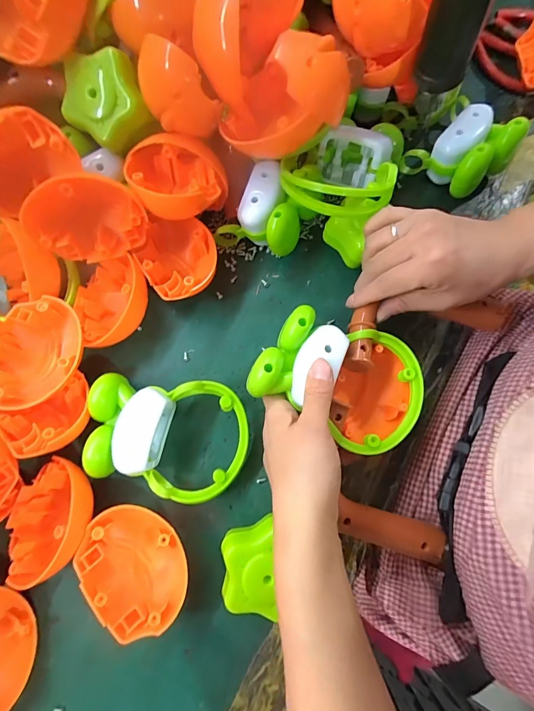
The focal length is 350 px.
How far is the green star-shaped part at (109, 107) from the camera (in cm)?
27.7
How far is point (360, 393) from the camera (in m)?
0.255
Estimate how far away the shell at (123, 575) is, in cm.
28.0
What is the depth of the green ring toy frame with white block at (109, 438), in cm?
29.4
